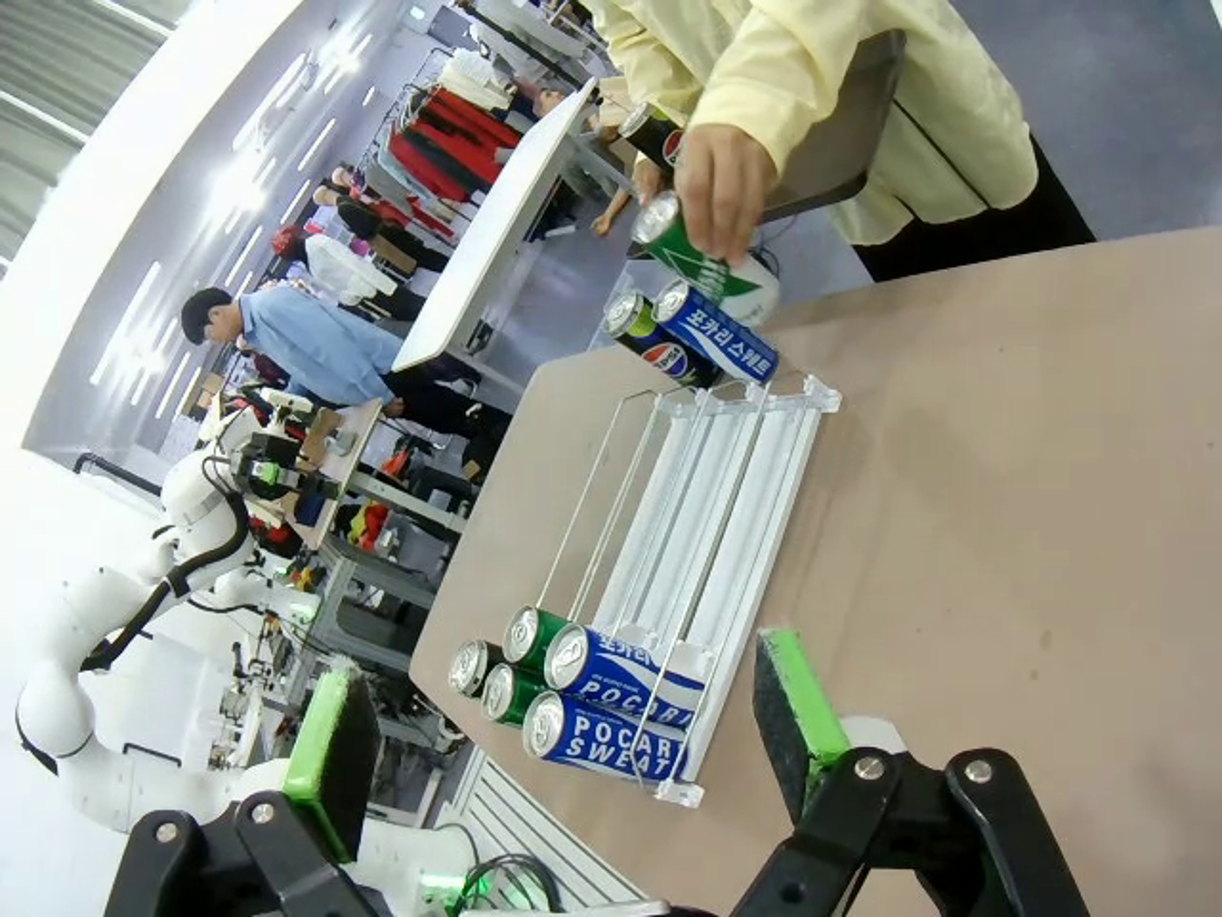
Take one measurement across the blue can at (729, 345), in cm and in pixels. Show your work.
True span ≈ 13.7 cm
Edge pixels: (660, 293), (770, 376)
Span in pixels = √((770 − 660)² + (376 − 293)²) = 138 px
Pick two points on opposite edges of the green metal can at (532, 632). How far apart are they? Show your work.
True span ≈ 4.8 cm
Edge pixels: (517, 664), (543, 613)
Span in pixels = √((543 − 517)² + (664 − 613)²) = 57 px
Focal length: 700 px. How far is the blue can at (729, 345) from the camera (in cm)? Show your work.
Distance from the camera = focal length × true span / span in pixels = 700 × 13.7 / 138 = 69.5 cm
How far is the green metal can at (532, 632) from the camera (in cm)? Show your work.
Distance from the camera = focal length × true span / span in pixels = 700 × 4.8 / 57 = 58.9 cm
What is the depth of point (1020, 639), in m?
0.38
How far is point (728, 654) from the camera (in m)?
0.57
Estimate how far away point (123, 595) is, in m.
0.75
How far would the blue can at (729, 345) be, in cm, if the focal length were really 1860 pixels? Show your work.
Distance from the camera = focal length × true span / span in pixels = 1860 × 13.7 / 138 = 184.7 cm
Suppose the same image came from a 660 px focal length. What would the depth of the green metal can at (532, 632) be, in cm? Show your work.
Distance from the camera = focal length × true span / span in pixels = 660 × 4.8 / 57 = 55.6 cm
